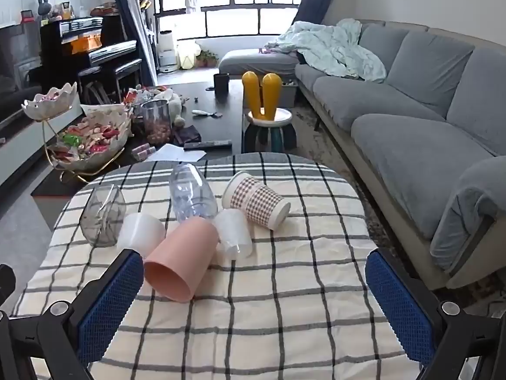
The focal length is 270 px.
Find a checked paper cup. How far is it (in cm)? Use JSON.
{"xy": [263, 206], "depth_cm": 39.5}
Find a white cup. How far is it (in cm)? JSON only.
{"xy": [229, 221], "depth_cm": 37.6}
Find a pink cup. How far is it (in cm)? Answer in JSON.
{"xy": [176, 267], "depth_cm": 27.9}
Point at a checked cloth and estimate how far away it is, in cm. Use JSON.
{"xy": [283, 347], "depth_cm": 25.6}
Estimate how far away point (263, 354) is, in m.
0.249
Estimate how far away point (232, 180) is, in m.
0.419
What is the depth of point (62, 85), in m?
1.919
